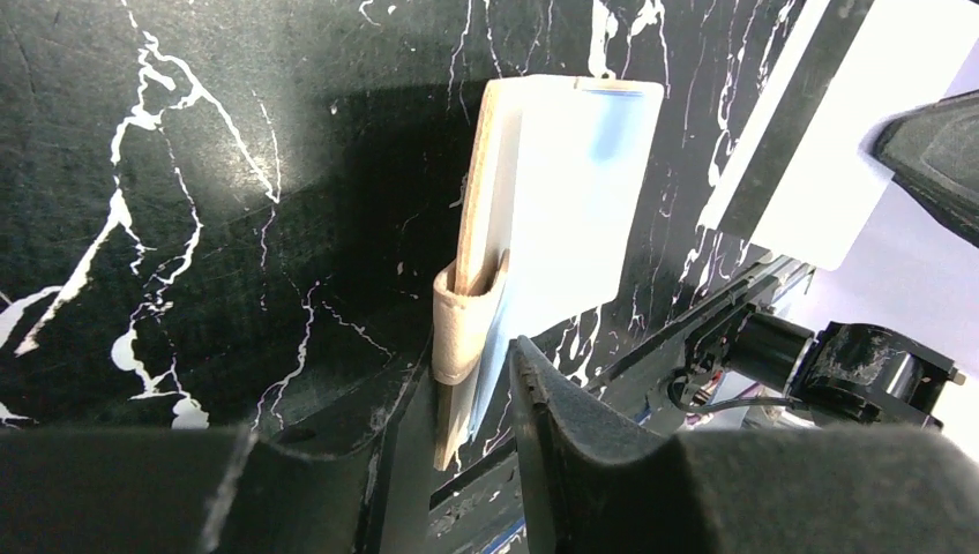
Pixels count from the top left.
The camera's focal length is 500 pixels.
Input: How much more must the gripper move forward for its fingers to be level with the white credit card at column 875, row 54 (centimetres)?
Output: Along where the gripper points, the separation between its tips and the white credit card at column 875, row 54 is 6.3 cm.
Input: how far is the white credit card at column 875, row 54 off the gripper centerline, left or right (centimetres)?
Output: The lateral offset of the white credit card at column 875, row 54 from the gripper fingertips is 12.0 cm to the right.
